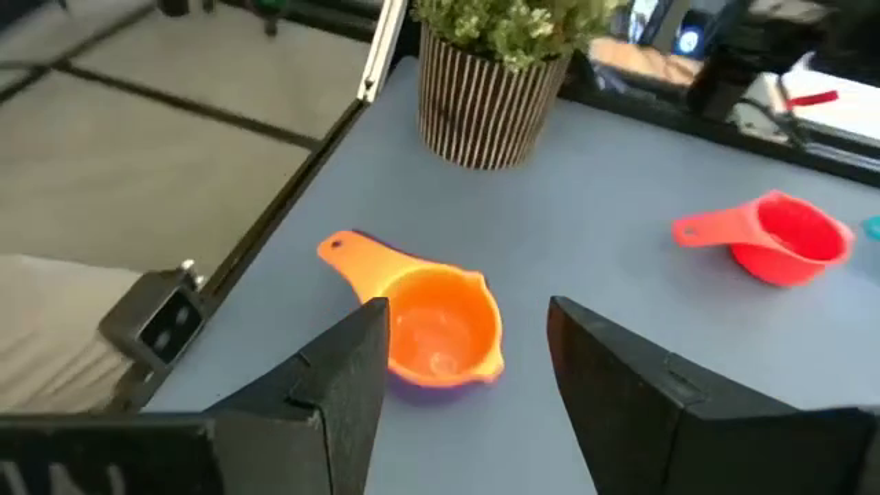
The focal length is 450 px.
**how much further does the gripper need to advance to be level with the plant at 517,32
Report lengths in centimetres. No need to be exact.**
25 cm

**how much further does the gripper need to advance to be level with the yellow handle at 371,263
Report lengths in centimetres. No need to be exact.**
17 cm

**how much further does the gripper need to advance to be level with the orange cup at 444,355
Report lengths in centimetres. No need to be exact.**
14 cm

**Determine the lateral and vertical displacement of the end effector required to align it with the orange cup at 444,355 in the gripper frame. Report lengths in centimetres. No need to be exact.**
1 cm to the left / 10 cm down

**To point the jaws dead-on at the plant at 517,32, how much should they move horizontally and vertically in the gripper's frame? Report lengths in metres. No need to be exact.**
0.04 m to the right / 0.09 m up

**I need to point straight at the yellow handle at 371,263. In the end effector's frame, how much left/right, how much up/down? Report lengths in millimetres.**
52 mm to the left / 54 mm down

